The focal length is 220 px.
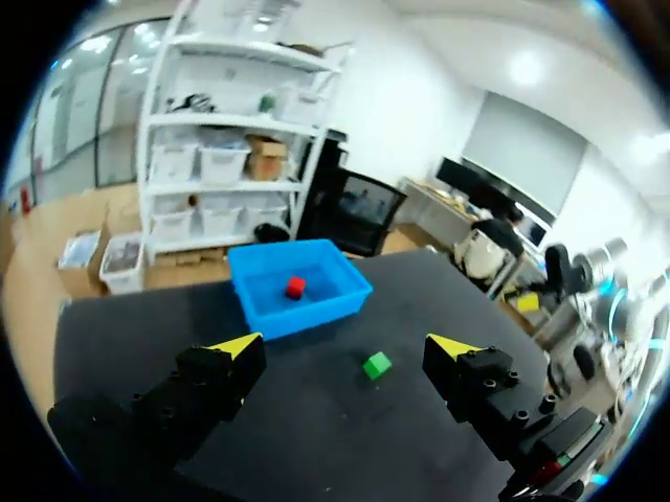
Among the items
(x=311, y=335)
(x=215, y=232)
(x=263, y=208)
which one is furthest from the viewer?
(x=263, y=208)

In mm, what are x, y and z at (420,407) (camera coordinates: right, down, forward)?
(128, 255, 292)

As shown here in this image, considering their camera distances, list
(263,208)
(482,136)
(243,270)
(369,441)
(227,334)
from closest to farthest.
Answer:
(369,441) → (227,334) → (243,270) → (263,208) → (482,136)

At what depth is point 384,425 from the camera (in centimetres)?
25.4

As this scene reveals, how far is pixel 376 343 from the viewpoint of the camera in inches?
15.36

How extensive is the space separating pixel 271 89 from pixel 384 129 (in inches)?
50.45

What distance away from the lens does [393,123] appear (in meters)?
2.038

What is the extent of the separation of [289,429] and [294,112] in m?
1.444

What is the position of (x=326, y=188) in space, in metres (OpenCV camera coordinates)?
(-0.103, -0.379, 1.204)

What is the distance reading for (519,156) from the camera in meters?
2.086

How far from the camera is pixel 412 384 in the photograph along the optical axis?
331mm

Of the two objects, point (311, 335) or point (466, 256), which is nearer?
point (311, 335)

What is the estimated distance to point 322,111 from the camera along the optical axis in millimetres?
1209

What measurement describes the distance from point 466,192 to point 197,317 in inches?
124.70

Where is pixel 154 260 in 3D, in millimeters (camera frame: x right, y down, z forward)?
(-1291, 34, 1090)

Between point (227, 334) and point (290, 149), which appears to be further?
point (290, 149)

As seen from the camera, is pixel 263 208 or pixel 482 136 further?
pixel 482 136

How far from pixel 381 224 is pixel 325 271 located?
2.757 ft

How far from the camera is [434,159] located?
2.684 metres

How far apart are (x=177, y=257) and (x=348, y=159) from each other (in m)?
1.789

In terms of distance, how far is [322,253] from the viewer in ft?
1.655

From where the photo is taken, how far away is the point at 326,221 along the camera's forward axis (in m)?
1.321

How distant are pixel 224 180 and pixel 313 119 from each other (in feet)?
2.198
